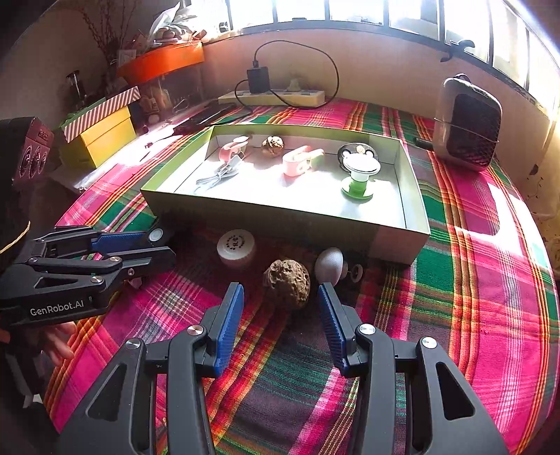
which is deeper the white round cap at column 236, row 247 or the grey egg-shaped knob at column 329, row 264
=> The white round cap.
which is deeper the point at column 309, row 309 or the point at column 373, row 335
=> The point at column 309, row 309.
which is deeper the point at column 410, row 212 or the point at column 145, row 329
=> The point at column 410, row 212.
which is deeper the point at column 311, row 320 or the point at column 221, row 246
=> The point at column 221, row 246.
If you stretched a string from the grey egg-shaped knob at column 329, row 264 straight to the white round cap at column 236, row 247, how long would it be? Roughly is fine. Spell it out.
=> Six centimetres.
I'm wondering how far the point at column 311, row 320 is from the point at column 373, row 335. Roughly is fine. Spell it out.
=> Six centimetres.
